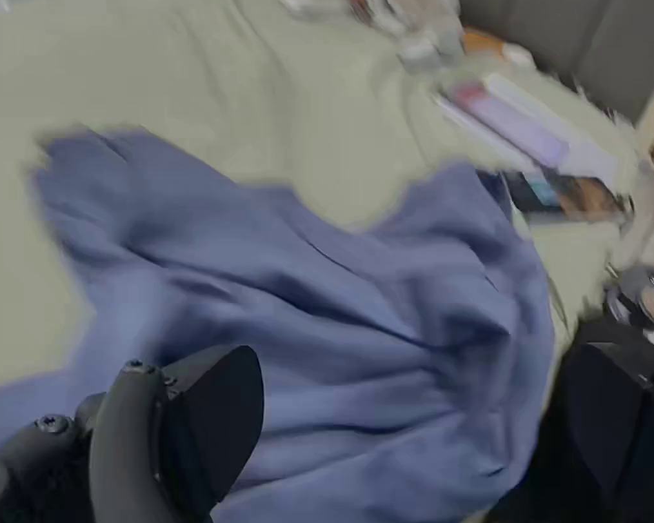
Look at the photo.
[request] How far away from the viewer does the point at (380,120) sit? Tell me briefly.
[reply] From the lens, the point at (380,120) is about 34.3 centimeters away.
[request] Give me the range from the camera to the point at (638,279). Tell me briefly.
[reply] The camera is separated from the point at (638,279) by 46.3 centimeters.
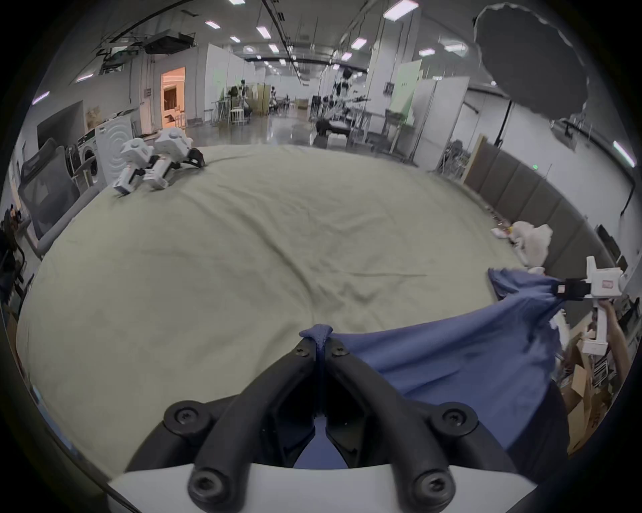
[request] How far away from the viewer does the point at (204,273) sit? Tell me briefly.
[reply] From the lens, the point at (204,273) is about 25.9 centimeters away.
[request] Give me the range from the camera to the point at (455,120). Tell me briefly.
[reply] The camera is separated from the point at (455,120) by 167.5 centimeters.
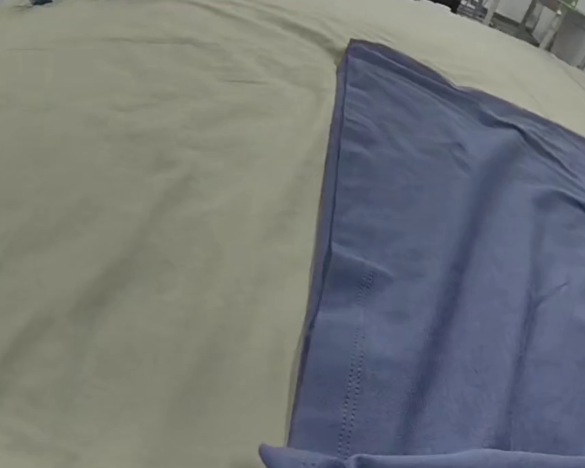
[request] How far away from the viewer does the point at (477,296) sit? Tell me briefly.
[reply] From the lens, the point at (477,296) is about 17.7 centimeters away.
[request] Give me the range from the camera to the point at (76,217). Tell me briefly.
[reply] The camera is separated from the point at (76,217) by 18.0 centimeters.
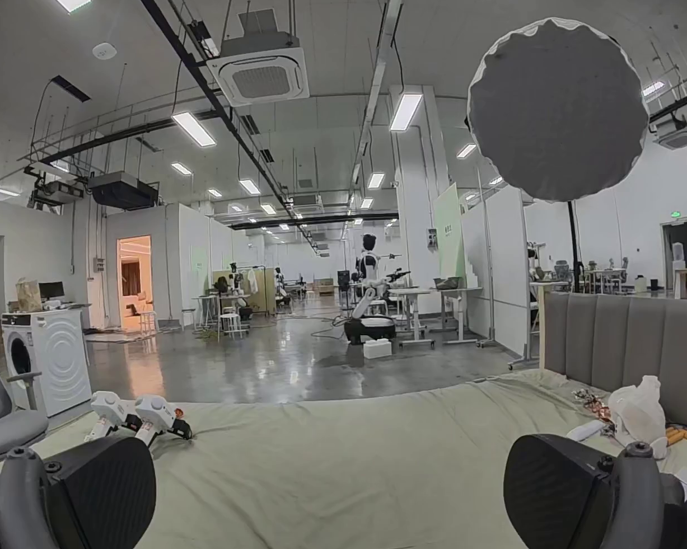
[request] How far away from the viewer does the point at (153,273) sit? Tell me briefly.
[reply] From the lens, the point at (153,273) is about 656.4 centimeters away.
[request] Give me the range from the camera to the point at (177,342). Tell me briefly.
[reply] The camera is separated from the point at (177,342) by 514.7 centimeters.
